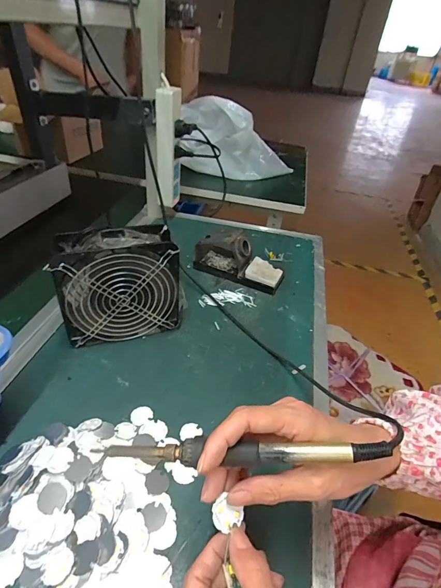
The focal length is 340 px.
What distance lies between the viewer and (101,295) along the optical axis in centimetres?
42.6

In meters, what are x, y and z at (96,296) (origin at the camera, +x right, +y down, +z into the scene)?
(-0.155, 0.004, 0.423)

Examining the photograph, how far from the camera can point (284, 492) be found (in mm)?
233

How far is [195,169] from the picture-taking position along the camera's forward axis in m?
1.007

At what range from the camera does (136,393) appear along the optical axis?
418 millimetres

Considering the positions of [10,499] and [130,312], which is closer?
[10,499]

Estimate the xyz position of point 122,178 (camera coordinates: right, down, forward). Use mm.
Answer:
(-274, -323, 951)

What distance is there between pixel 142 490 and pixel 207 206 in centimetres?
78.1

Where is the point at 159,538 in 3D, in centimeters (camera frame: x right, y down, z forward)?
(-5.5, 21.7, 30.3)

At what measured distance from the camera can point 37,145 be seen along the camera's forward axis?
0.692m

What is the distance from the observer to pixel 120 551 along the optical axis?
0.939ft

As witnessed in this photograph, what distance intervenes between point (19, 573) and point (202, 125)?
103.0cm

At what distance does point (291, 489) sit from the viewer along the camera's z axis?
0.233m

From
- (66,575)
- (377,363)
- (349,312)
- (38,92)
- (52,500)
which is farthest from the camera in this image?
(349,312)

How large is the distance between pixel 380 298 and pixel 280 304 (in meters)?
1.546

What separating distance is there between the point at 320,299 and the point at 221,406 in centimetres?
27.7

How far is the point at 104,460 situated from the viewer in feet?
1.121

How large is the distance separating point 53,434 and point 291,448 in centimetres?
26.5

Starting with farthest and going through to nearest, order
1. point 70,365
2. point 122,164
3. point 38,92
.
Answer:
point 122,164 > point 38,92 > point 70,365

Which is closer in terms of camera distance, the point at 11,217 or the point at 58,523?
the point at 58,523

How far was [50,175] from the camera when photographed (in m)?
0.717

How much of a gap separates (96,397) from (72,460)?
0.088 m

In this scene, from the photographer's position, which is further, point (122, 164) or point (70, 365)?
point (122, 164)
